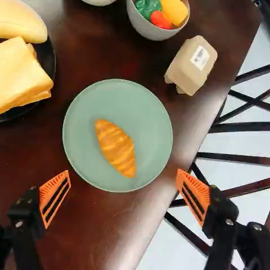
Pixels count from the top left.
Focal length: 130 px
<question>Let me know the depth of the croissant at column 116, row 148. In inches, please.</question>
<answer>approx. 10.5 inches</answer>
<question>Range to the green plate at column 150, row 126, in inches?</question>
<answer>approx. 13.3 inches</answer>
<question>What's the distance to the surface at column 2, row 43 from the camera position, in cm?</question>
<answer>approx. 20.9 centimetres</answer>
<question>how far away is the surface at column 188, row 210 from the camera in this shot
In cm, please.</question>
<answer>approx. 123.1 centimetres</answer>
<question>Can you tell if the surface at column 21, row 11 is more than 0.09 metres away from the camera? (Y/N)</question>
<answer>Y</answer>
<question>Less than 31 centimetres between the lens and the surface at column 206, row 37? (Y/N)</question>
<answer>N</answer>
